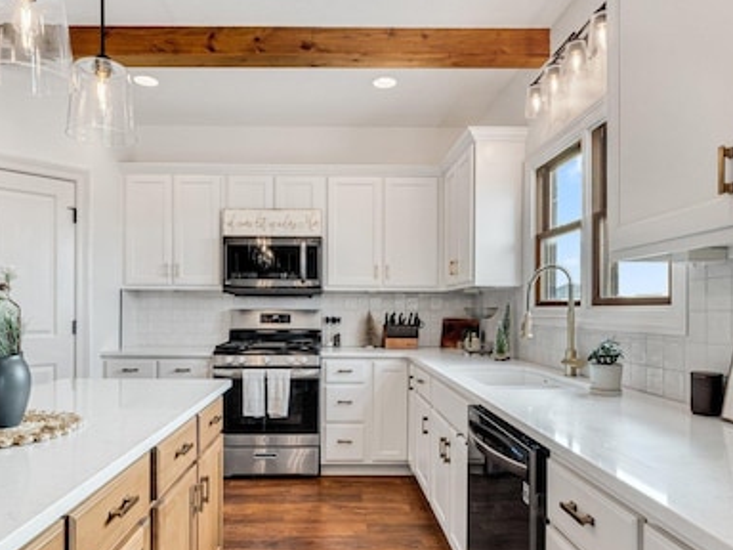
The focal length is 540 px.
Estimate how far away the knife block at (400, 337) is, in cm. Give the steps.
Endpoints: (382, 337), (419, 337)
Real span ≈ 29.9 cm
Apparent span = 419 - 382 = 37 px
Depth = focal length * real span / apparent span = 540 * 29.9 / 37 = 436.4 cm
